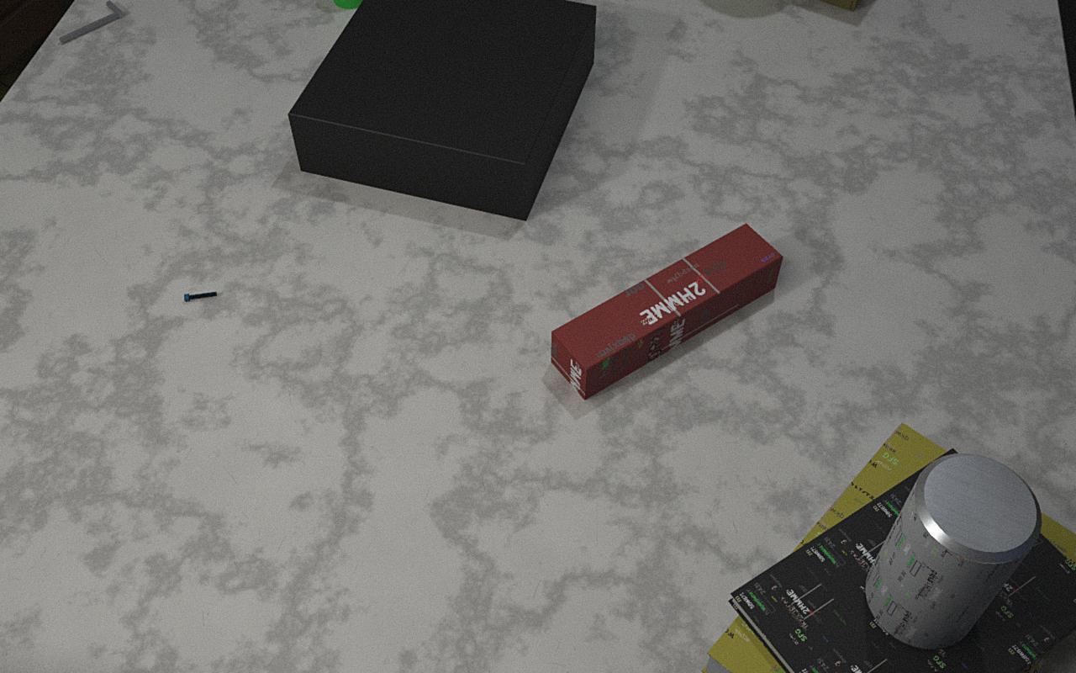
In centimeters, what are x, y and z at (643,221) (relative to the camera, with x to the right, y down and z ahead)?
(8.9, -9.7, 94.2)

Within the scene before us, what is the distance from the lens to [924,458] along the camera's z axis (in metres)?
0.77

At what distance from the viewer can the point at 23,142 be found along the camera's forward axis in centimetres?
100.2

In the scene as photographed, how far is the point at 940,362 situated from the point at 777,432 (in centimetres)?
14.6

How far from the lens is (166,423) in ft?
2.69

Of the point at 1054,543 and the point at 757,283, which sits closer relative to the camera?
the point at 1054,543

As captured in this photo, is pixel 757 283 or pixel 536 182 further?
pixel 536 182

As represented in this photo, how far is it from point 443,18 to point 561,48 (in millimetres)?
114

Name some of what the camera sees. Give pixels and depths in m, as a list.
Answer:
- box (664, 310): 0.832 m

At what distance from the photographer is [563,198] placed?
95.8 cm

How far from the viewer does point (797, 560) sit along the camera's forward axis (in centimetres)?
70.6

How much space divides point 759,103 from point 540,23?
0.21 metres

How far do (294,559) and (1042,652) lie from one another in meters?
0.47

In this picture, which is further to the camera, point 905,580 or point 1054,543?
point 1054,543

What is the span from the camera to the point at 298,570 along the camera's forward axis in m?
0.75

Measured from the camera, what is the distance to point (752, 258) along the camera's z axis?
86.4 centimetres

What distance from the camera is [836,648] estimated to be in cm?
67.1

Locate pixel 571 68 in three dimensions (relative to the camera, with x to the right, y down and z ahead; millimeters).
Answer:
(29, -233, 973)
